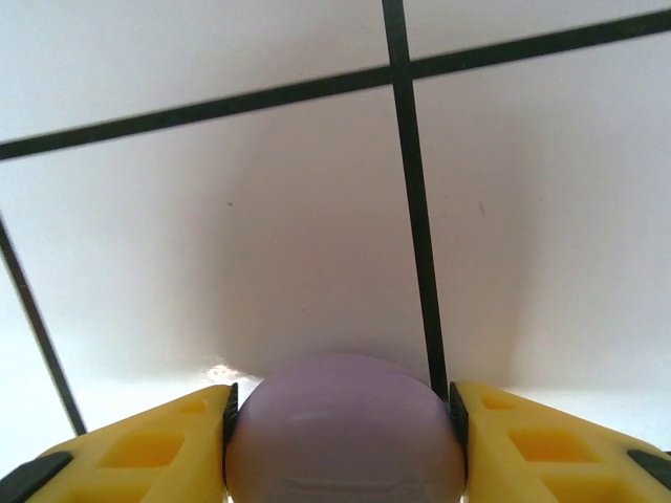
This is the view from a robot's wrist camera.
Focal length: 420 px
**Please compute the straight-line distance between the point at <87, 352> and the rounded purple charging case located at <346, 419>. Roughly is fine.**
7 cm

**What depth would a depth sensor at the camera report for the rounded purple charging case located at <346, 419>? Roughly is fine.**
8 cm

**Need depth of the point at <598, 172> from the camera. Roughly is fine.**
8 cm

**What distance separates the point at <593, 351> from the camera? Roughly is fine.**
10 cm

